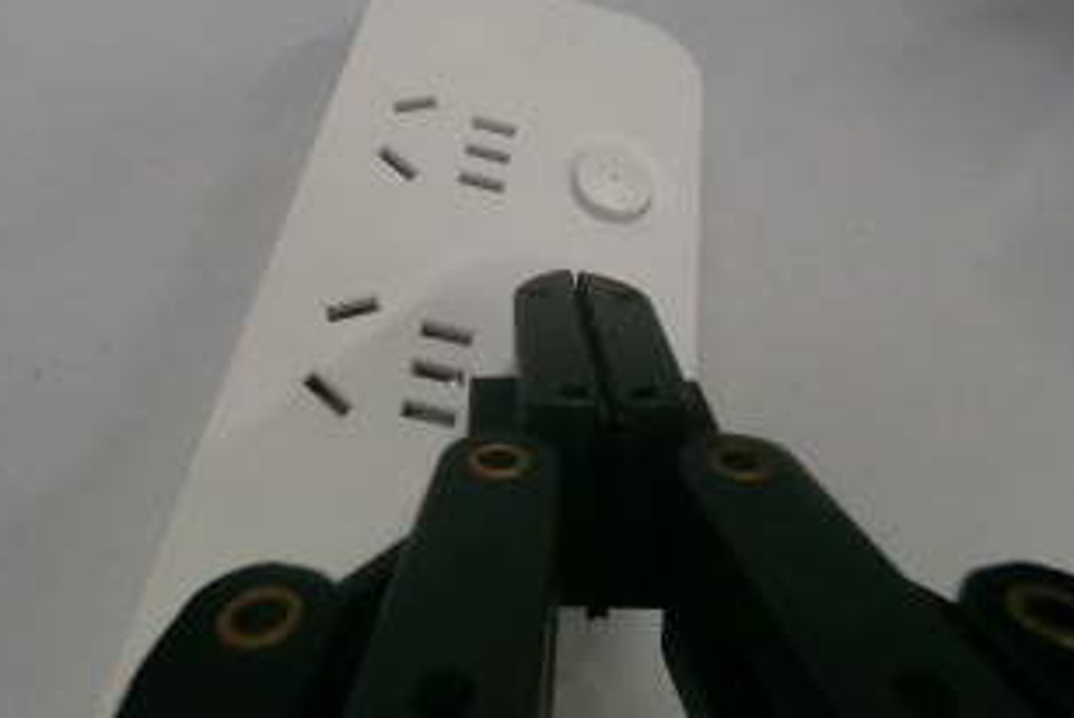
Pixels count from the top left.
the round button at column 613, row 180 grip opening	0.014 metres.
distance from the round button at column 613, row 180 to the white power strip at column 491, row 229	0.024 metres.
